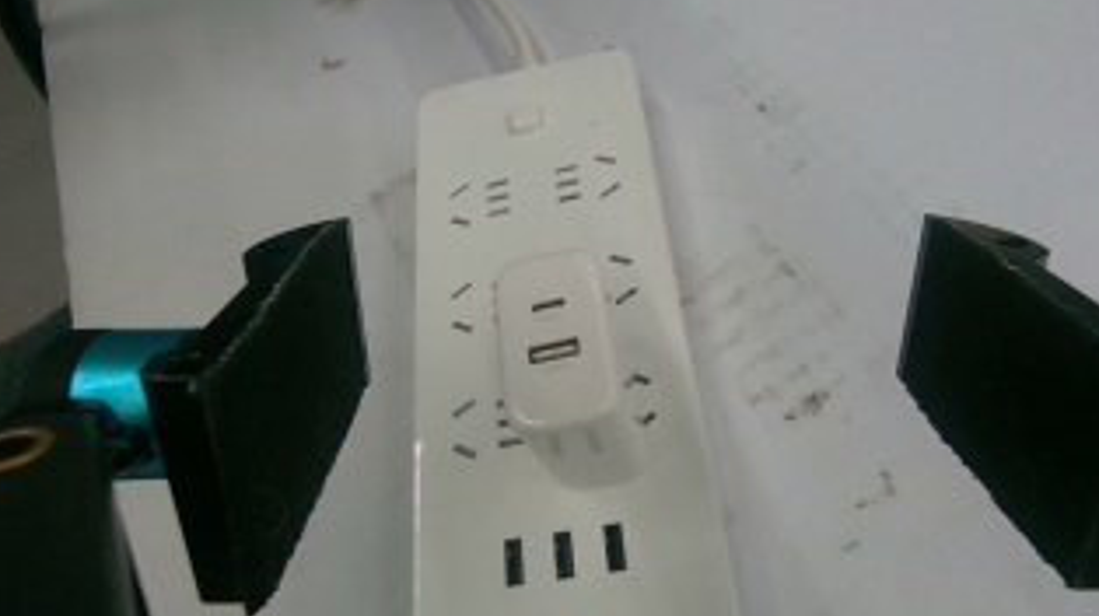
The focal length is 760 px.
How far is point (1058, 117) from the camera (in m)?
0.271
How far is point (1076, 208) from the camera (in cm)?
25.3
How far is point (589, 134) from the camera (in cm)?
27.4
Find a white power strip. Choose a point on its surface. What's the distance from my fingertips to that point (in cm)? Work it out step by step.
Where the fingertips would meet: pixel (633, 351), depth: about 11.2 cm
White power strip: pixel (572, 547), depth: about 20.4 cm
Forward = object depth - fingertip depth = 20.4 - 11.2 = 9.2 cm
Right of the fingertips: about -0.9 cm
Down from the fingertips: about 5.8 cm
Distance = sqrt(forward^2 + right^2 + down^2) = sqrt(9.2^2 + (-0.9)^2 + 5.8^2) = 10.9 cm
